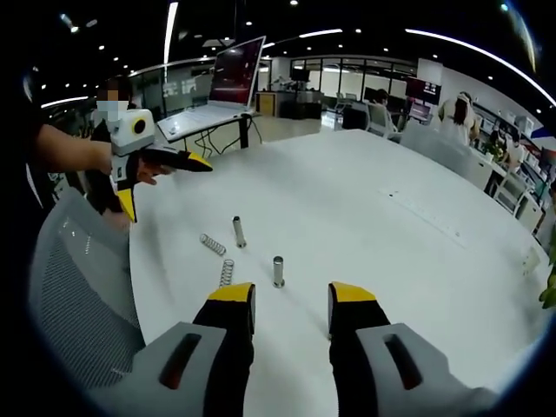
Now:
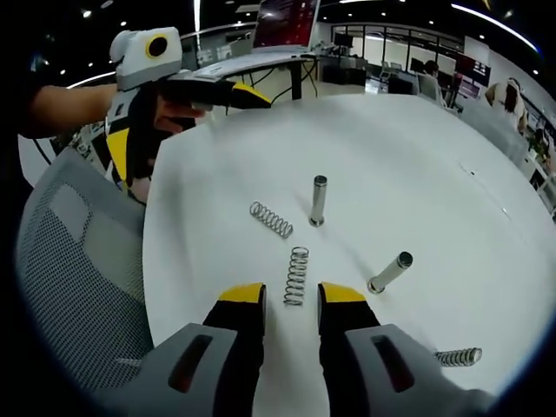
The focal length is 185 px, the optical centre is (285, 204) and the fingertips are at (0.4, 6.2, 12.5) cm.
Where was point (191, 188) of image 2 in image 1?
[162, 228]
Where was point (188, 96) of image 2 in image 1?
[160, 161]
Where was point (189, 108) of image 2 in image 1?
[160, 167]
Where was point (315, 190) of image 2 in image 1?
[234, 224]
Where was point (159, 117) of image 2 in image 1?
[140, 173]
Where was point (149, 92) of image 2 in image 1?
[135, 157]
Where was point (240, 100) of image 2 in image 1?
[193, 165]
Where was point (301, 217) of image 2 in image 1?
[232, 242]
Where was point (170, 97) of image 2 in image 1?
[147, 160]
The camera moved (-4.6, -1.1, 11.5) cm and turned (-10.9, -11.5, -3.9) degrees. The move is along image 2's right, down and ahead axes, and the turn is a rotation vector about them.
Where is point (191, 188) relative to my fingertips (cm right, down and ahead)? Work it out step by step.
Match in image 1: (162, 228)
Lens distortion: too large to triangulate
Depth by eye ≈ 24.1 cm
Right of the camera ≈ -13.6 cm
Down from the camera ≈ -2.3 cm
Offset = (right, down, depth) - fingertips = (-13.6, -2.3, 24.1) - (0.4, 6.2, 12.5) = (-14.0, -8.5, 11.6) cm
Between the fingers? no
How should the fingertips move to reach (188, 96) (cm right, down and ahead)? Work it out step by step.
Match in image 1: (160, 161)
Lens distortion: too large to triangulate
Depth by eye ≈ 16.3 cm
Right of the camera ≈ -11.1 cm
Down from the camera ≈ -12.3 cm
Offset = (right, down, depth) - fingertips = (-11.1, -12.3, 16.3) - (0.4, 6.2, 12.5) = (-11.5, -18.5, 3.8) cm
Between the fingers? no
